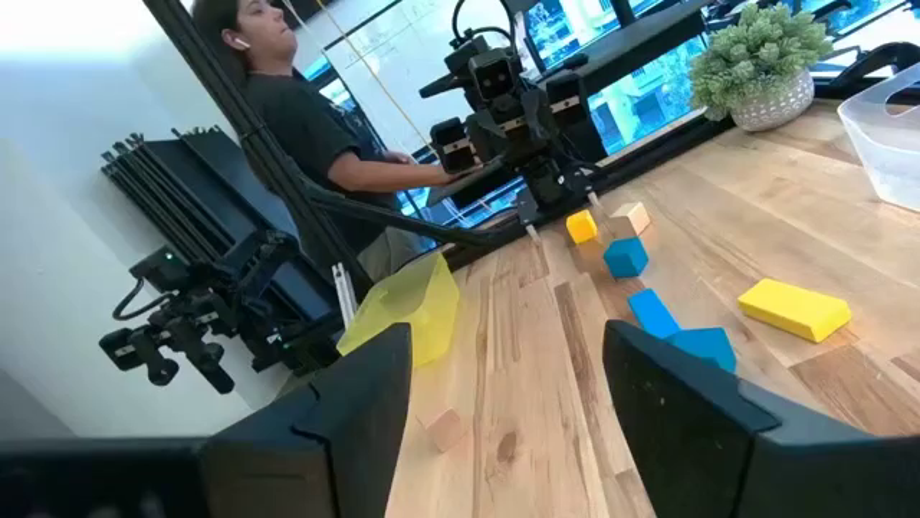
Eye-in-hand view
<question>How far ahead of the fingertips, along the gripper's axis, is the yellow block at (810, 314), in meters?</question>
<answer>Approximately 0.17 meters.</answer>
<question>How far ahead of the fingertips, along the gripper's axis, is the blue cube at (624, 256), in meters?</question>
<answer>Approximately 0.35 meters.</answer>
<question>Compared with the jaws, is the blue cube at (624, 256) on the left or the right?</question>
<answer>Right, no doubt.</answer>
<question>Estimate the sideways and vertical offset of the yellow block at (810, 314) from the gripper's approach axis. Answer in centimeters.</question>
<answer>Shift 21 centimeters to the right and 8 centimeters down.</answer>
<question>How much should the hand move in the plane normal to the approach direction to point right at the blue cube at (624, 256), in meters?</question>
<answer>The alignment correction needed for the blue cube at (624, 256) in the gripper frame is 0.14 meters to the right and 0.11 meters down.</answer>
